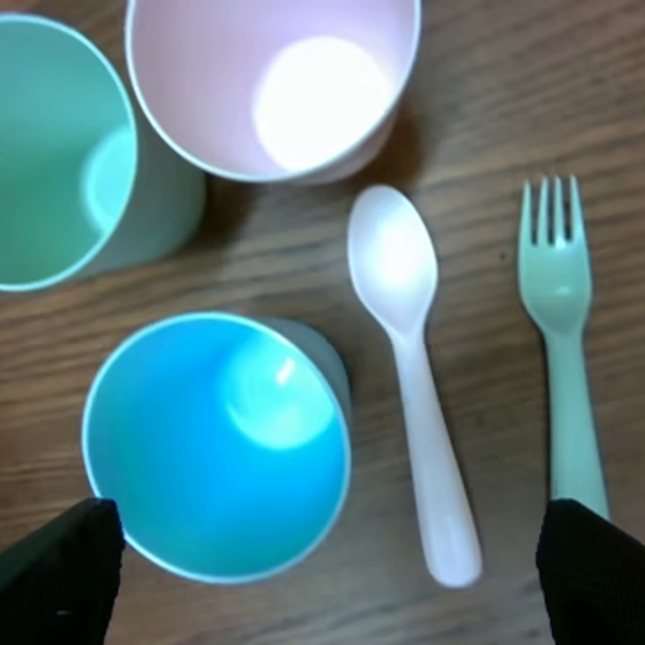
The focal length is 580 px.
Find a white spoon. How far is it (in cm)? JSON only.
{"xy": [391, 248], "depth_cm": 21.8}
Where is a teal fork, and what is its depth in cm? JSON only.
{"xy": [554, 278], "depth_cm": 21.3}
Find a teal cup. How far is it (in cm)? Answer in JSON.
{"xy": [49, 196], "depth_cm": 22.5}
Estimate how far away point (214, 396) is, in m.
0.231
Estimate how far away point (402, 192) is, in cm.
22.5
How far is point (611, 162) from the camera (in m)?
0.211
